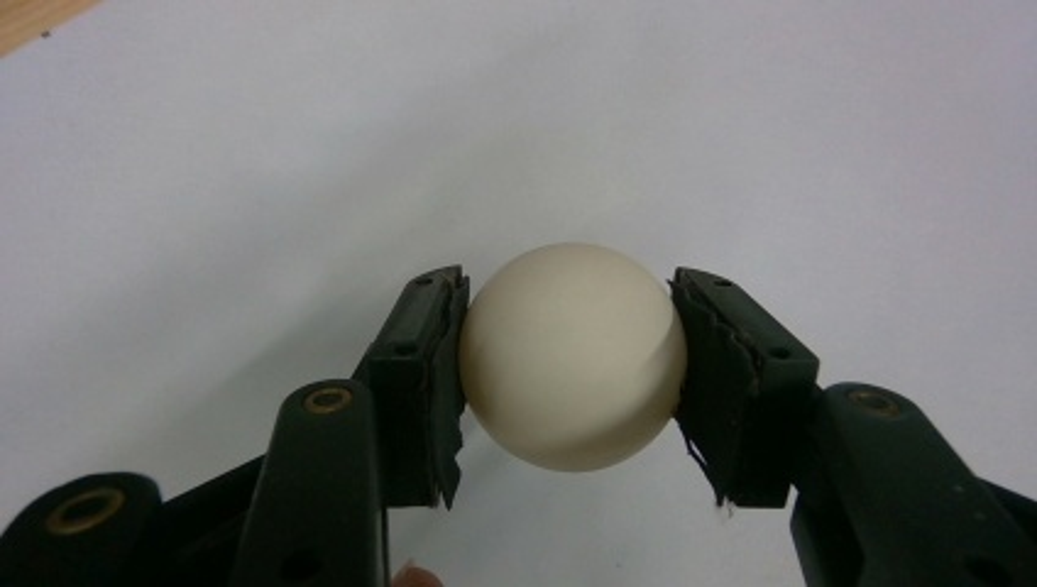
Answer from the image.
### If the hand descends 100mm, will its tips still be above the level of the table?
no

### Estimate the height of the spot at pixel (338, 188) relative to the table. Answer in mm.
0

